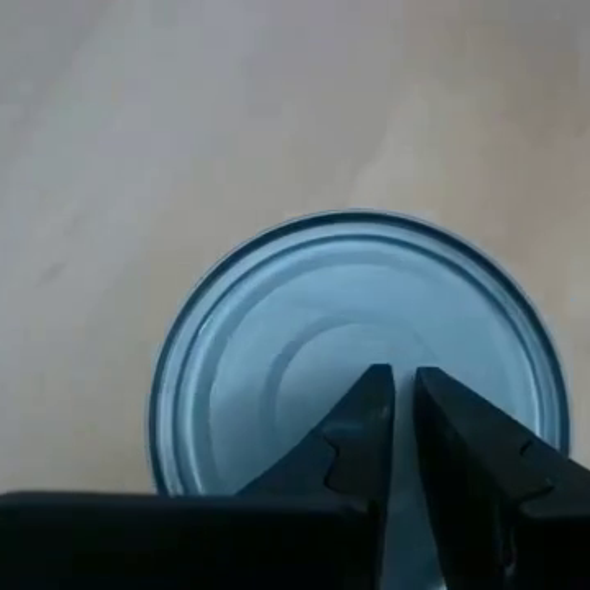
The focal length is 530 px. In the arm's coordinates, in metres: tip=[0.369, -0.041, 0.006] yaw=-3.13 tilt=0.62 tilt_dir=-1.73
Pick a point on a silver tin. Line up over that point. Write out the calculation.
Silver tin: pixel (318, 336)
Where the gripper would land: (374, 401)
Gap right in the picture ≈ -0.013 m
Gap up in the picture ≈ 0.017 m
Picture right, in the arm's axes = (cos(yaw), sin(yaw)) = (cos(-3.13), sin(-3.13)) = (-1.000, -0.012)
Picture up, in the arm's axes = (-sin(yaw), cos(yaw)) = (0.012, -1.000)
Move = gap right × picture right + gap up × picture up = -0.013 × (-1.000, -0.012) + 0.017 × (0.012, -1.000) = (0.013, -0.017) m
Goal = tip + move = (0.369, -0.041) + (0.013, -0.017) = (0.382, -0.058) m
Distance to move = √(0.013² + (-0.017)²) = 0.021 m
Lined up before moving (within 0.02 m)? 0.021 ≥ 0.02, so no
